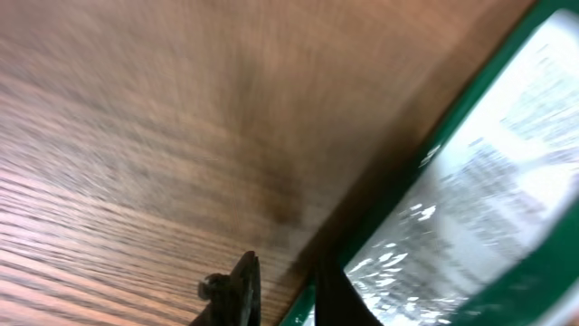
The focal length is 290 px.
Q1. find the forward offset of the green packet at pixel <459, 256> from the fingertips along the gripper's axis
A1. around 2.4 centimeters

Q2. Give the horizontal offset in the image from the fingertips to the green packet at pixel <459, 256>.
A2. right by 7.3 centimeters

